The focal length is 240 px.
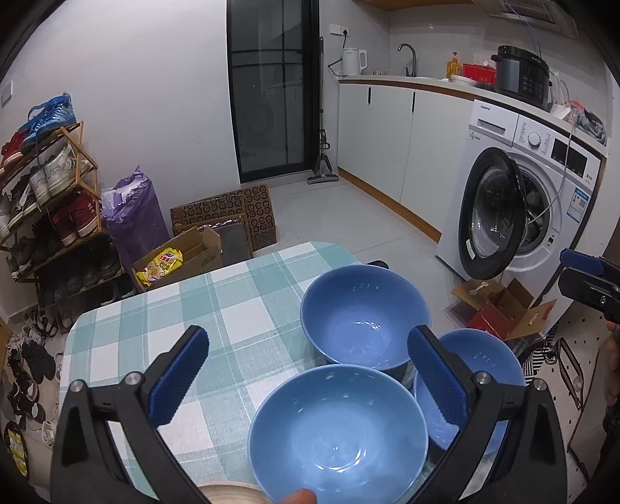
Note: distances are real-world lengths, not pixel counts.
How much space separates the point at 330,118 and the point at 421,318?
1.830m

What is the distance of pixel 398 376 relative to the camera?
0.949ft

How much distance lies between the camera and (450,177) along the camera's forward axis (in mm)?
999

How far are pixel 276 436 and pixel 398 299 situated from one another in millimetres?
246

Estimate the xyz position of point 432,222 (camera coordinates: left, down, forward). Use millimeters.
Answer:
(-713, -202, 1226)

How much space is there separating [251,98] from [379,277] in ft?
5.311

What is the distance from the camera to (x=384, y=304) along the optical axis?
344 mm

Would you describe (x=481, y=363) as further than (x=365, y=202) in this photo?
No

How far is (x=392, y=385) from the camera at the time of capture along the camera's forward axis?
0.664ft

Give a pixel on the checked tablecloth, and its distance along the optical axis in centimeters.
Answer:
(186, 306), 39.2 centimeters

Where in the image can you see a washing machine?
(531,202)

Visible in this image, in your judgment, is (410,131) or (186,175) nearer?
(186,175)

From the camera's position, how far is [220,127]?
2.859 feet

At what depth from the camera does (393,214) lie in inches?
59.01

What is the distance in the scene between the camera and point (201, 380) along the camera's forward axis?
28.7 centimetres

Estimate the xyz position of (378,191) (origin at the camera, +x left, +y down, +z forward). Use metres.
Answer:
(-0.499, -0.470, 1.595)

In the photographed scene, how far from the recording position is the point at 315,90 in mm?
1472

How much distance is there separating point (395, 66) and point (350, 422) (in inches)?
89.22
